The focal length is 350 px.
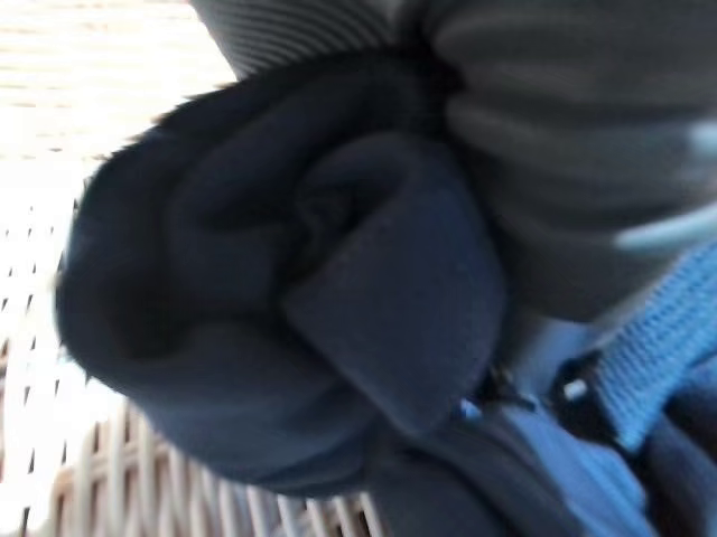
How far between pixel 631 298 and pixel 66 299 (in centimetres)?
9.6

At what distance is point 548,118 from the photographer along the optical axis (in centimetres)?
5.1

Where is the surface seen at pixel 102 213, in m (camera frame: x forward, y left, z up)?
(0.057, 0.043, 0.012)

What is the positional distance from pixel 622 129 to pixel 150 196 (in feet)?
0.23

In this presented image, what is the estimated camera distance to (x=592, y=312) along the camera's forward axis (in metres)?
0.07

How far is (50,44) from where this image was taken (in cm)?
14.0

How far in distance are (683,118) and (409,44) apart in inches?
1.61

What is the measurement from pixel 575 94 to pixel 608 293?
0.04 metres

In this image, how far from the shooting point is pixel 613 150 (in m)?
0.05

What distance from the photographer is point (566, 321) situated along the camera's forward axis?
68 mm

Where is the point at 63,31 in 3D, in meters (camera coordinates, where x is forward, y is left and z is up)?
(0.139, 0.121, 0.103)

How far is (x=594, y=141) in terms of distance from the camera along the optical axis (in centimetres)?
4.9

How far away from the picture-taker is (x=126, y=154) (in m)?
0.06

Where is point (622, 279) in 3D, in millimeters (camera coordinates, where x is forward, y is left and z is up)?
(62, -45, 2)

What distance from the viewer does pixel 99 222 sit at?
0.186 feet

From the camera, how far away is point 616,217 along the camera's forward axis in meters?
0.06

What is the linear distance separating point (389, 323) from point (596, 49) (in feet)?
0.15
